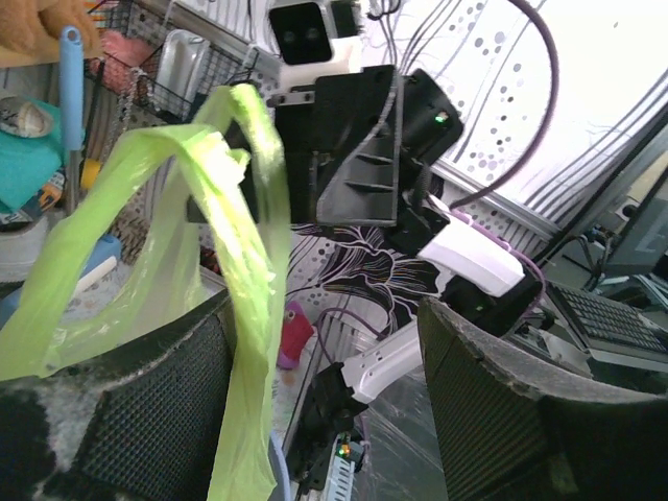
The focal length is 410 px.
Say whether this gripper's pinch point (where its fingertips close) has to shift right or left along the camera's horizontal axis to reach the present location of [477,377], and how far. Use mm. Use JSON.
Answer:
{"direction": "right", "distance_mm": 33}

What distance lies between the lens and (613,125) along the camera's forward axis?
2.242 feet

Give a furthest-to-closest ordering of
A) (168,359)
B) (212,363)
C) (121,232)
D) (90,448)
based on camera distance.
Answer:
1. (121,232)
2. (212,363)
3. (168,359)
4. (90,448)

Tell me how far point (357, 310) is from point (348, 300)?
1.41 inches

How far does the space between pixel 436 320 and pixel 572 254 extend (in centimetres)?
79.1

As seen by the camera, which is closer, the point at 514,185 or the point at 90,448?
the point at 90,448

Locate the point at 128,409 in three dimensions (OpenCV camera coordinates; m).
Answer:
(-0.035, 0.026, 0.069)

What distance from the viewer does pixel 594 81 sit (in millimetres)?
659

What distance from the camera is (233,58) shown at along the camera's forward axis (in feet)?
2.395

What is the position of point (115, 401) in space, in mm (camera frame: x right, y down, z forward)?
(-35, 23, 64)

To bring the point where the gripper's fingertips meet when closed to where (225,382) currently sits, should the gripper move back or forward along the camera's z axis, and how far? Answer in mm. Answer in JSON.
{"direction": "back", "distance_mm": 20}

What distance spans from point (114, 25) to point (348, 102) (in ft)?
2.308

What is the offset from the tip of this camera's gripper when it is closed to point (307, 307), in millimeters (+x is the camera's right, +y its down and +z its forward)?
(-63, 106, 855)

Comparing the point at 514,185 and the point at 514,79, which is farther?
the point at 514,185

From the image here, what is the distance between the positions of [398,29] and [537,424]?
751 millimetres

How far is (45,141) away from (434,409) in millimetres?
621

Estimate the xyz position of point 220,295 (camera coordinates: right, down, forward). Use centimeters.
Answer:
(-3.7, 1.3, 13.5)

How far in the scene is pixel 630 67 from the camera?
2.100ft

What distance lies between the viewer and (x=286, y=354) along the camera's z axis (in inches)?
32.24

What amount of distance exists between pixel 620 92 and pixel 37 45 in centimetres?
84.5

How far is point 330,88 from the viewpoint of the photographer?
0.257 meters

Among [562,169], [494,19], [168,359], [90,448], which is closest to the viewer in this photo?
[90,448]

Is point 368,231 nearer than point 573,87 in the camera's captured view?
No

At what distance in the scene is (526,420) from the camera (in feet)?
0.218

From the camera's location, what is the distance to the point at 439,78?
70.7 centimetres

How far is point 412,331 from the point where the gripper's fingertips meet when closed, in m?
0.471

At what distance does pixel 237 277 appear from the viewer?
12.7 cm
